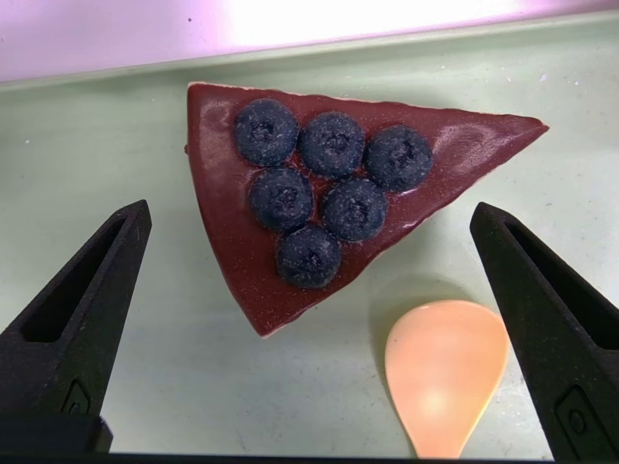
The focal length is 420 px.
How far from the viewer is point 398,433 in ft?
0.519

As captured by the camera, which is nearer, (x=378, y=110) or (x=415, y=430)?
(x=378, y=110)

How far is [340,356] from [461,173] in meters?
0.081

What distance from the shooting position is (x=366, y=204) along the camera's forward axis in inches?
4.00

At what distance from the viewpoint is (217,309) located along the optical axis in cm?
15.4

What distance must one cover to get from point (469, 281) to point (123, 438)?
0.477 feet

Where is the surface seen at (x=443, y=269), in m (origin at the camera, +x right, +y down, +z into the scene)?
(0.047, 0.013, 0.152)

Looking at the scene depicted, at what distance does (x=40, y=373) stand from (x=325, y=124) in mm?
77

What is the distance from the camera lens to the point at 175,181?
5.90 inches

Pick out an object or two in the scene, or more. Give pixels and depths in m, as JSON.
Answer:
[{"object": "cake slice", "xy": [308, 193], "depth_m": 0.102}]

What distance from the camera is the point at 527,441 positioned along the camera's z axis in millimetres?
158

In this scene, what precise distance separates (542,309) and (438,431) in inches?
3.41

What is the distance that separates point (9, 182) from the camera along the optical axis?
0.492 feet

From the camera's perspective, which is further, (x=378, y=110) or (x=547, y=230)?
(x=547, y=230)

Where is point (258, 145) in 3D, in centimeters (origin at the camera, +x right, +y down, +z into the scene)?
(-1.2, -2.1, 9.9)

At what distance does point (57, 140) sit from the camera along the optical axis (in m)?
0.148

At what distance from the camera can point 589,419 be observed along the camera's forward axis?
7.2 centimetres

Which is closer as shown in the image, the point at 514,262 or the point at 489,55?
the point at 514,262
